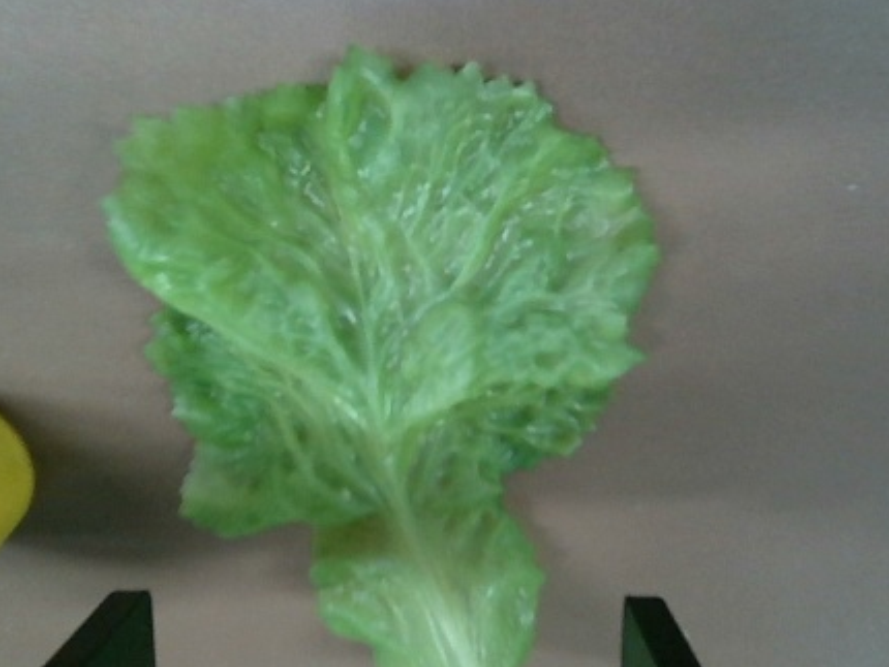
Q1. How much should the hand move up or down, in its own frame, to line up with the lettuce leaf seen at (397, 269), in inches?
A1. 3 up

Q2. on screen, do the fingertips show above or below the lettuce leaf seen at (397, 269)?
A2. below

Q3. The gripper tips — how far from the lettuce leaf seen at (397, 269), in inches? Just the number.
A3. 3

